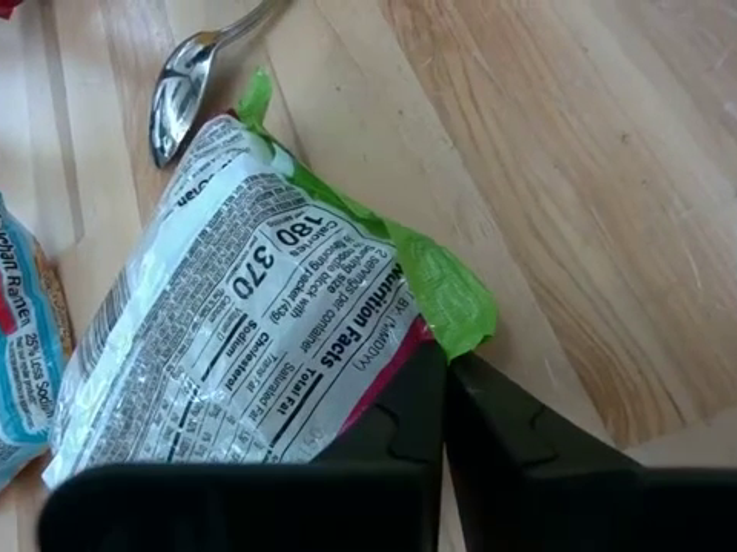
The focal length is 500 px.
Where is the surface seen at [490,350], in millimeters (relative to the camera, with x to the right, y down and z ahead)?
(28, 17, 114)

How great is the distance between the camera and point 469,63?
130mm

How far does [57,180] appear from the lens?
27.5 cm

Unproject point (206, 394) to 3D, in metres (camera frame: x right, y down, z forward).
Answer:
(-0.035, 0.026, 0.110)

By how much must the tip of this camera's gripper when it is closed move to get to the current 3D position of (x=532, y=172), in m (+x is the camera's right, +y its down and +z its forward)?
(0.021, -0.044, 0.006)

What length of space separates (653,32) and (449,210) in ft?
0.192

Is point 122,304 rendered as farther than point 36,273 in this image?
No

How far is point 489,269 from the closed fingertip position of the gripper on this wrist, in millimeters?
26

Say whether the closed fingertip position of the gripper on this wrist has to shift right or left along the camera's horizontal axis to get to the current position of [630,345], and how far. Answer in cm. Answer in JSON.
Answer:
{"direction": "right", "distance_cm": 3.5}

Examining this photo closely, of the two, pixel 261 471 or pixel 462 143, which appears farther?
pixel 462 143

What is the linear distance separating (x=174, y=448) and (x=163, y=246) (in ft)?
0.153

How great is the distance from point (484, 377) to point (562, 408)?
0.031 metres

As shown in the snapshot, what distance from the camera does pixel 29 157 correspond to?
30.5 cm

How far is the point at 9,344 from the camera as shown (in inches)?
8.76

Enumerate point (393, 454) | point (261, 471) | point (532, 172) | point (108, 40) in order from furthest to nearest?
point (108, 40) → point (532, 172) → point (393, 454) → point (261, 471)

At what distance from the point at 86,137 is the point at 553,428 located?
0.275 metres

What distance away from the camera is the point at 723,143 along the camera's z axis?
0.092 meters

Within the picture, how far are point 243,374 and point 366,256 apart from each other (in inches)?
1.41

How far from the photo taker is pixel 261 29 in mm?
187

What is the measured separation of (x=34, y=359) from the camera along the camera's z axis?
22.0 centimetres

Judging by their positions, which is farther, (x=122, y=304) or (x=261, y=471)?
(x=122, y=304)

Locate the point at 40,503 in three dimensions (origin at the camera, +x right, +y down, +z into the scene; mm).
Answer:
(-145, 101, 229)

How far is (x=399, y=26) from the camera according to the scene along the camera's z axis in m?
0.146

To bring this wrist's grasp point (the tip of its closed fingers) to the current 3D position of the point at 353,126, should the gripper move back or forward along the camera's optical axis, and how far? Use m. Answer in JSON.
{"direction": "forward", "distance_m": 0.043}

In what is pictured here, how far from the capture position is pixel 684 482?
1.32 inches

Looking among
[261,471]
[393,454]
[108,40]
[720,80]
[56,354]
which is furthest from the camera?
[108,40]
